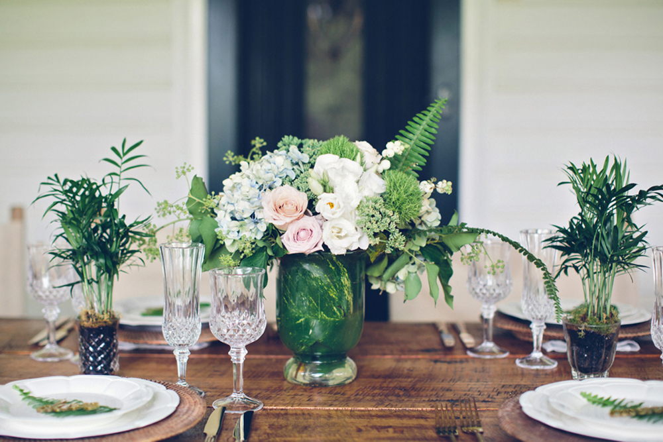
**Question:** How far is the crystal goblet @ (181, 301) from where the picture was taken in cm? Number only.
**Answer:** 105.2

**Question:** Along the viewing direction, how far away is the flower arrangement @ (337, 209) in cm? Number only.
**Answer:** 102.6

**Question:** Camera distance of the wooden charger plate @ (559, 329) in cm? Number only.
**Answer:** 127.7

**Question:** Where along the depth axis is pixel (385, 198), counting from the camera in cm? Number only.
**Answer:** 106.7

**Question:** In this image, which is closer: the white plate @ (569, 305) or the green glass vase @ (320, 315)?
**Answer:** green glass vase

